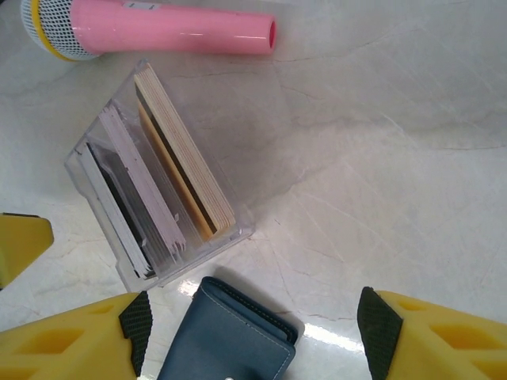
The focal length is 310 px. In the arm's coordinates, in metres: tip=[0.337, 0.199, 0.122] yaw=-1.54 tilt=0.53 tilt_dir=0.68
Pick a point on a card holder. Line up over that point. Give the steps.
Card holder: at (230, 336)
Spot straight below the gripper: (312, 239)
Gap right in the picture ~ -0.052 m
Gap up in the picture ~ -0.066 m
Picture right, in the arm's axes = (cos(yaw), sin(yaw)) = (cos(-1.54), sin(-1.54)) = (0.031, -1.000)
Picture up, in the arm's axes = (-sin(yaw), cos(yaw)) = (1.000, 0.031)
Move = gap right * picture right + gap up * picture up = -0.052 * (0.031, -1.000) + (-0.066) * (1.000, 0.031) = (-0.068, 0.050) m
Goal = tip + move = (0.337, 0.199) + (-0.068, 0.050) = (0.269, 0.249) m
Distance to move = sqrt((-0.068)**2 + 0.050**2) = 0.084 m
Lined up already (within 0.02 m)? 0.084 >= 0.02, so no
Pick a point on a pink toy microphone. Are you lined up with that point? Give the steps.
Pink toy microphone: at (158, 28)
Spot straight below the gripper: (312, 239)
Gap right in the picture ~ -0.089 m
Gap up in the picture ~ 0.133 m
Picture right, in the arm's axes = (cos(yaw), sin(yaw)) = (cos(-1.54), sin(-1.54)) = (0.031, -1.000)
Picture up, in the arm's axes = (-sin(yaw), cos(yaw)) = (1.000, 0.031)
Move = gap right * picture right + gap up * picture up = -0.089 * (0.031, -1.000) + 0.133 * (1.000, 0.031) = (0.130, 0.093) m
Goal = tip + move = (0.337, 0.199) + (0.130, 0.093) = (0.467, 0.292) m
Distance to move = sqrt(0.130**2 + 0.093**2) = 0.160 m
Lined up (within 0.02 m)? 0.160 >= 0.02, so no
